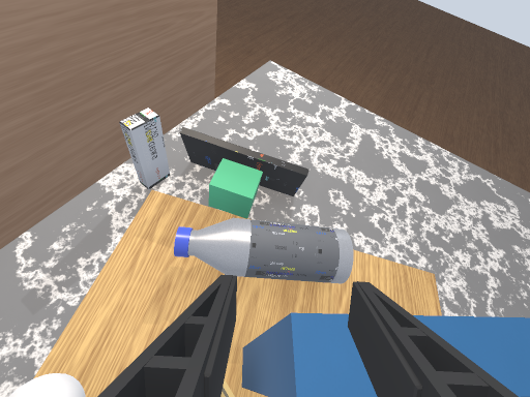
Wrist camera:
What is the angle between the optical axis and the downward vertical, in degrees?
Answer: 36
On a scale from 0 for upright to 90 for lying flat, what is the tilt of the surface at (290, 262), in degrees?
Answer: 46
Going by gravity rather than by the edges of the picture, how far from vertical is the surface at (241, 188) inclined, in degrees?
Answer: 89
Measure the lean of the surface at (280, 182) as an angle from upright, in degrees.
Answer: 17
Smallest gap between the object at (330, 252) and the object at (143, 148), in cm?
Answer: 8
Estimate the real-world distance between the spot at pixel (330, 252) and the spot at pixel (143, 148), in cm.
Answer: 22
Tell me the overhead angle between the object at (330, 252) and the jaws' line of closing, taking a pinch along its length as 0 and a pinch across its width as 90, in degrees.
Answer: 2
